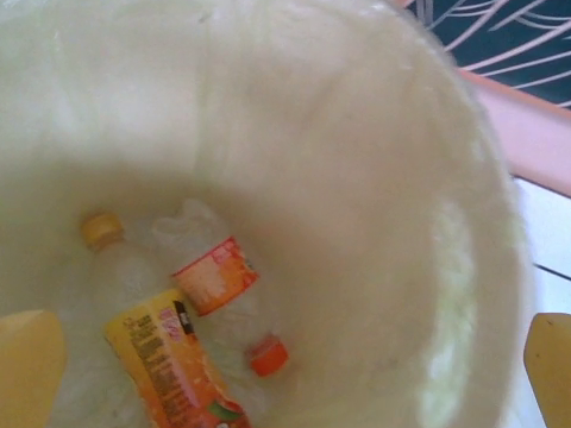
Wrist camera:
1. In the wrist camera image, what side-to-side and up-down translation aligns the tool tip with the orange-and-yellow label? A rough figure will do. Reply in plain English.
Lining the jaws up with the orange-and-yellow label requires a translation of 0.08 m to the left and 0.21 m down.
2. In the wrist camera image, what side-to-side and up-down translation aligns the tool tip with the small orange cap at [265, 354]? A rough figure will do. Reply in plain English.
Lining the jaws up with the small orange cap at [265, 354] requires a translation of 0.02 m to the left and 0.23 m down.
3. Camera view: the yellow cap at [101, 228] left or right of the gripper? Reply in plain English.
To bring the tool in line with the yellow cap at [101, 228], nudge it left.
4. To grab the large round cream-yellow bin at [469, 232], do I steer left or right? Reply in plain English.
Relative to my fingers, the large round cream-yellow bin is on my right.
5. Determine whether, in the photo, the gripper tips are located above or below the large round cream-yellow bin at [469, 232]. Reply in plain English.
In the photo, the gripper tips are below the large round cream-yellow bin at [469, 232].
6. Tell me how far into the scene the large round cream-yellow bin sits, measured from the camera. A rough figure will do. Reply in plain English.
The distance between the lens and the large round cream-yellow bin is 0.18 m.
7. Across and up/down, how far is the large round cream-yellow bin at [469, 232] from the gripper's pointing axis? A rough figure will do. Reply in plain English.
The alignment correction needed for the large round cream-yellow bin at [469, 232] in the gripper's frame is 0.07 m to the right and 0.03 m down.
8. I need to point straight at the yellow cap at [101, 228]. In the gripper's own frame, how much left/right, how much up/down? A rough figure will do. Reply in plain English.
The in-plane displacement from the gripper axis to the yellow cap at [101, 228] amounts to 0.15 m to the left and 0.14 m down.
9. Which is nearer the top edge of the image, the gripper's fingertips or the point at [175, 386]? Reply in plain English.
The gripper's fingertips are nearer the top of the image than the point at [175, 386].
